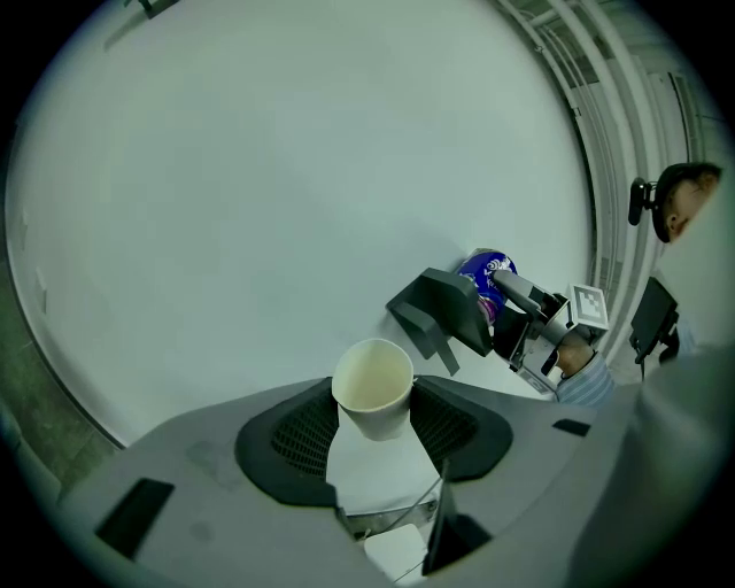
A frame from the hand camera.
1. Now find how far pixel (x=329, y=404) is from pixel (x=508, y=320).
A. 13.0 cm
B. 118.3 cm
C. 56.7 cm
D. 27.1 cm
D.
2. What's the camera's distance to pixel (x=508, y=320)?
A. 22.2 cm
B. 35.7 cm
A.
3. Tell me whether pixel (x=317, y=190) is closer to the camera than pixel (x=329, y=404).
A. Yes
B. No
B.
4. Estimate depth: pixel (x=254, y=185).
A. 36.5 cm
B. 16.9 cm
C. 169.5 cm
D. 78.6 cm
B.
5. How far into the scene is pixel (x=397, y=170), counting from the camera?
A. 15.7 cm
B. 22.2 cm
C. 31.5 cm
B.
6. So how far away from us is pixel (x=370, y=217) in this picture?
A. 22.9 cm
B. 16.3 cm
A.
